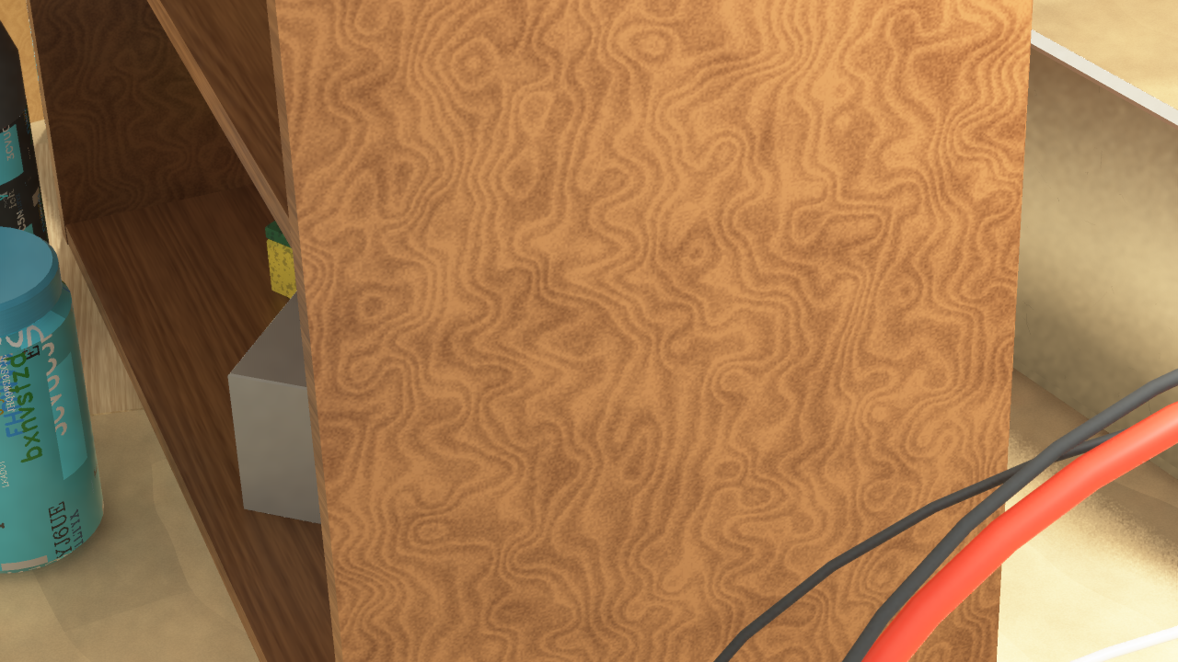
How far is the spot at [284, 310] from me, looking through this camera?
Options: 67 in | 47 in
47 in
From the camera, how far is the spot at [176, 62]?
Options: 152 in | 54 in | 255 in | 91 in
54 in
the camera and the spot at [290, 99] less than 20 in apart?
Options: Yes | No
No
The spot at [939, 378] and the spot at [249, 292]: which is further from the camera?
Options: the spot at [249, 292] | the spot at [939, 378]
the spot at [249, 292]
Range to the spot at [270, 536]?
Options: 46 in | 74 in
46 in
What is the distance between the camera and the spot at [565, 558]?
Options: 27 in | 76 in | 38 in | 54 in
38 in
